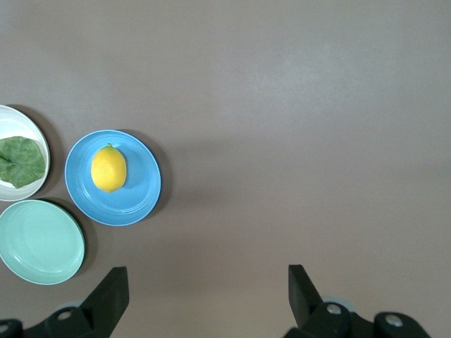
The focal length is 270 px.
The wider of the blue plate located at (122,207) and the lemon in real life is the blue plate.
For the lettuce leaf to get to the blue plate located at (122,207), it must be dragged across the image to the right.
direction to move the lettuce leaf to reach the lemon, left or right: right
